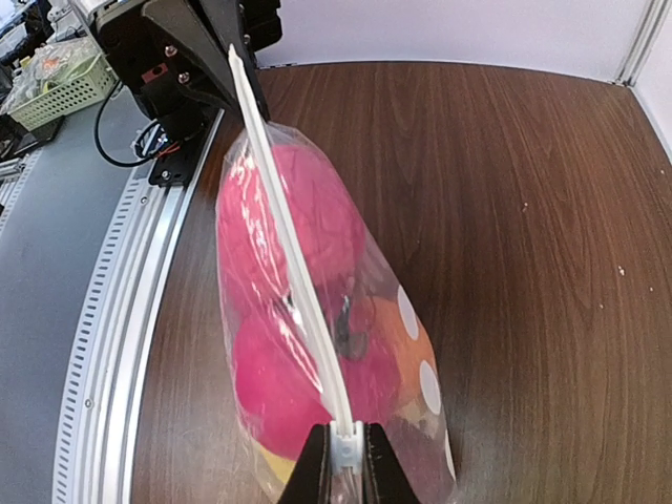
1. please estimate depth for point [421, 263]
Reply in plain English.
From the look of it, point [421, 263] is 35 centimeters from the camera.
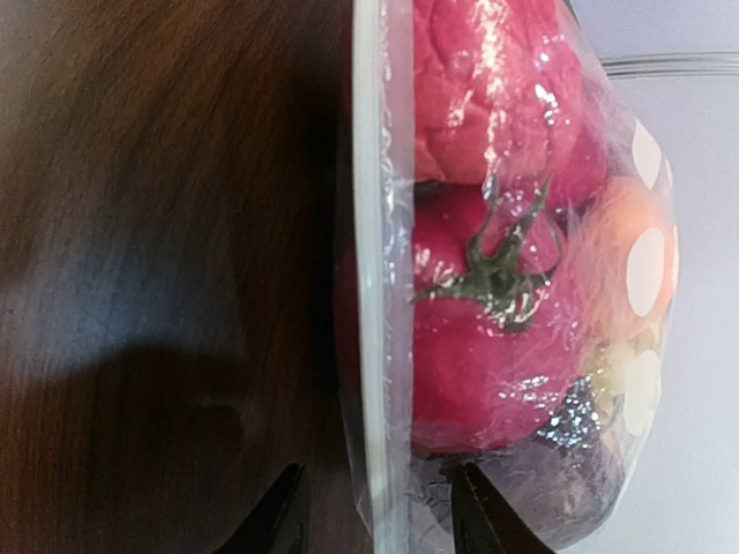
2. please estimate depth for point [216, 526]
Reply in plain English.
From the look of it, point [216, 526] is 10 centimeters from the camera.
